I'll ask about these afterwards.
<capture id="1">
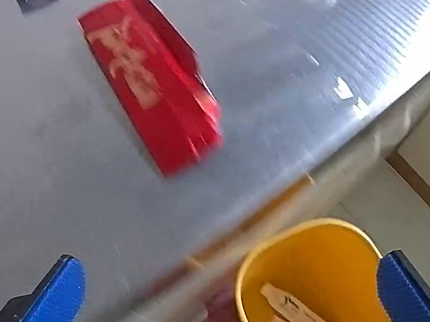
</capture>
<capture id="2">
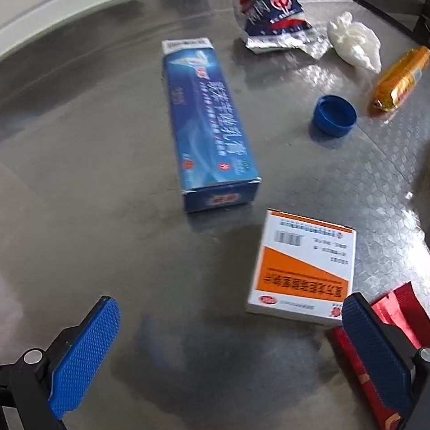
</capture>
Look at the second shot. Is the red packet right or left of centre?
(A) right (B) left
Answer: (A)
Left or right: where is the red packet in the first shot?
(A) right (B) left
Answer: (B)
